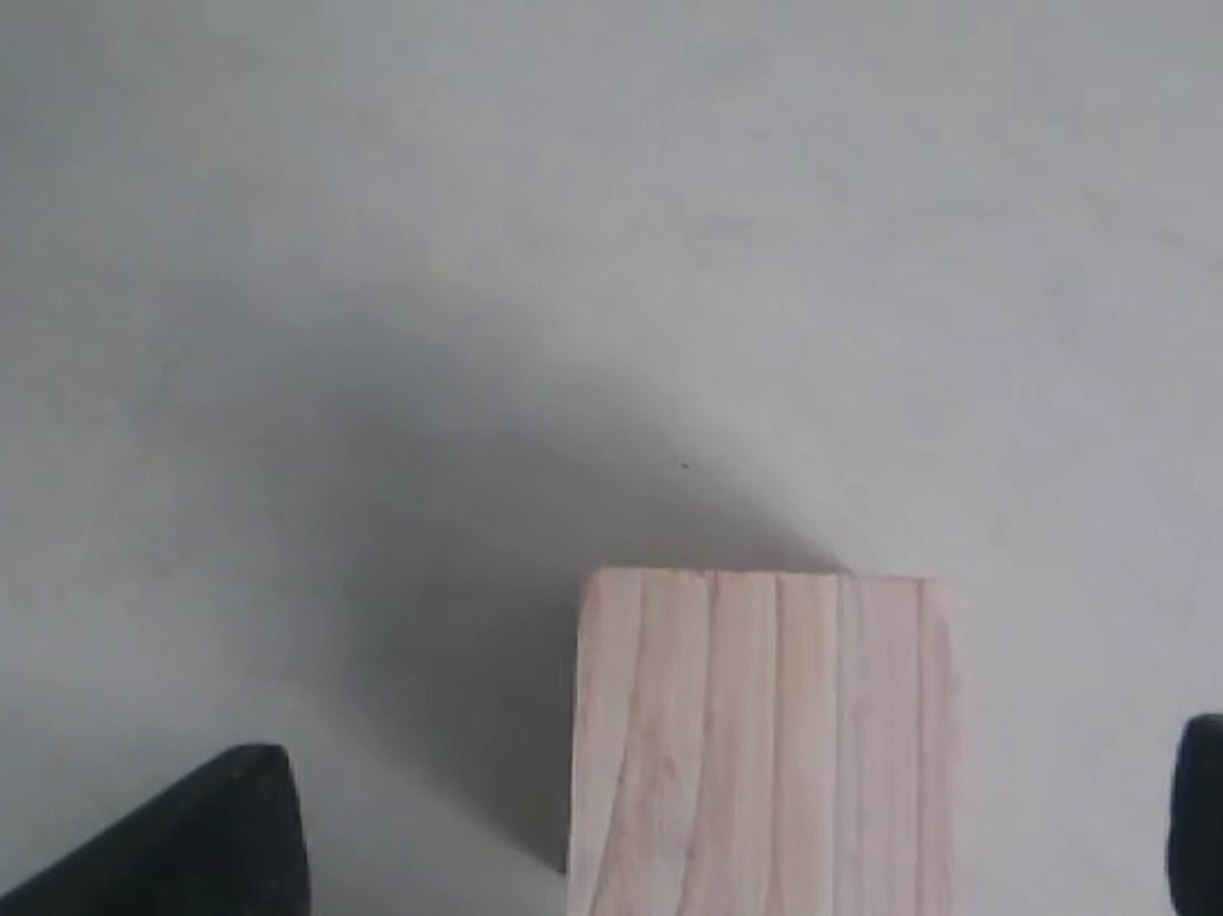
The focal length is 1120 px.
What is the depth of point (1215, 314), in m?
0.249
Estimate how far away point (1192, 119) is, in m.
0.255
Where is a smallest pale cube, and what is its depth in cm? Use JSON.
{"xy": [762, 830], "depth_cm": 16.9}
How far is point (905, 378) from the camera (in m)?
0.243
